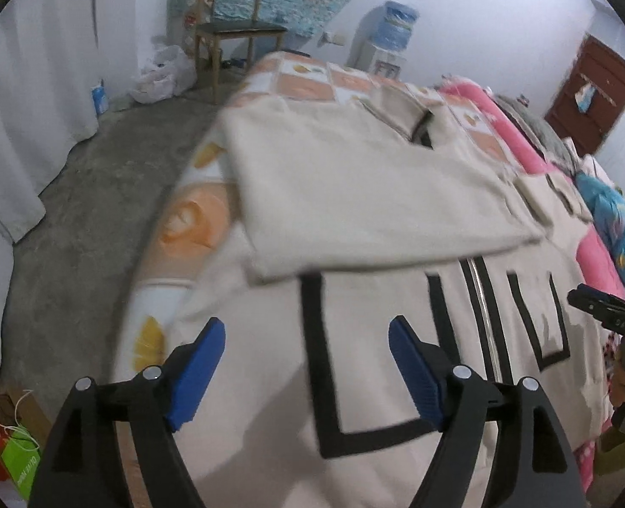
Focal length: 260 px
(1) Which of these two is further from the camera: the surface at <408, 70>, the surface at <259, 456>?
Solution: The surface at <408, 70>.
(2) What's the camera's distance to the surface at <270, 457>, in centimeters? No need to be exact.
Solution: 11 centimetres.
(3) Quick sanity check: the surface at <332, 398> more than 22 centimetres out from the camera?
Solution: No.
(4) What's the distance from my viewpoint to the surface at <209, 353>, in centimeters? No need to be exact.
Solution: 9 centimetres.
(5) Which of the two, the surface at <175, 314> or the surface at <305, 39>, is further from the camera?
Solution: The surface at <305, 39>.
